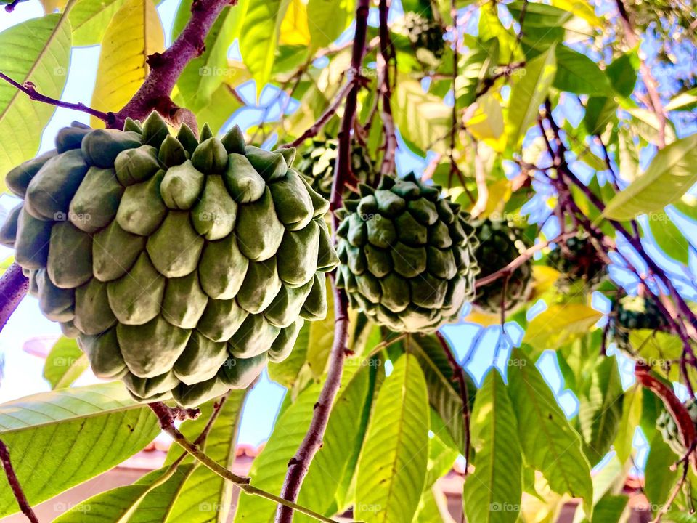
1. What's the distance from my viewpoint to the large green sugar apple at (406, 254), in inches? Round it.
19 in
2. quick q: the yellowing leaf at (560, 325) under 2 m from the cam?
yep
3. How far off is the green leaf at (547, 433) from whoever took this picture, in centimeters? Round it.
53 cm
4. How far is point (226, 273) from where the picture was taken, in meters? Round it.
0.35 m
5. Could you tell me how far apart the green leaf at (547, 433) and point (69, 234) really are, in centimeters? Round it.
32 cm
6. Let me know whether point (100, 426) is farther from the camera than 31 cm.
yep
